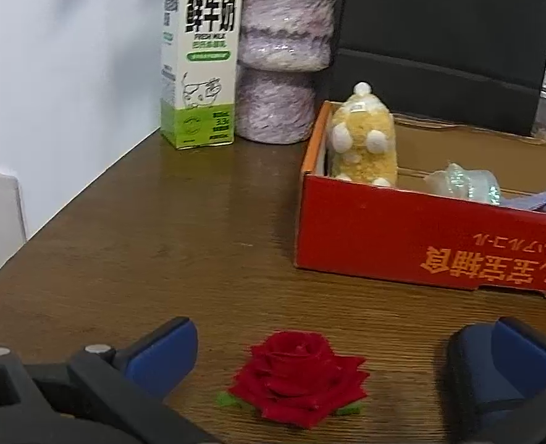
The red cardboard box at (471, 250) lies at roughly 286 millimeters from the camera.
The z-distance from the camera to the red fabric rose at (301, 378) is 191 millimeters.
Measured in 3D, the distance from the red fabric rose at (301, 378) to pixel (30, 91) is 724 millimeters.
